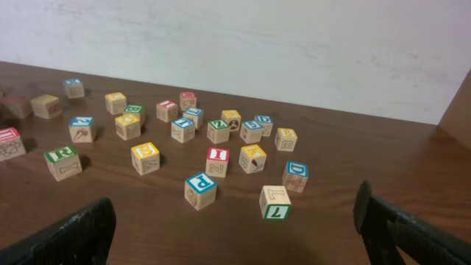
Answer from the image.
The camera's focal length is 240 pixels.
How far to go forward till I'm level with the block at column 200, row 184 in centimetres? No need to be exact. Tell me briefly.
Approximately 17 cm.

If we only count the gripper's forward direction, how far is the wooden cube at column 62, row 160 from the fingertips in centimetres? No need to be exact. Answer in a sentence.
The wooden cube at column 62, row 160 is 18 cm ahead.

how much to nudge the hand left or right for the block at column 200, row 184
(Unit: centimetres) No need to be exact. Reply in plain English.
Roughly 4 cm to the left for the block at column 200, row 184.

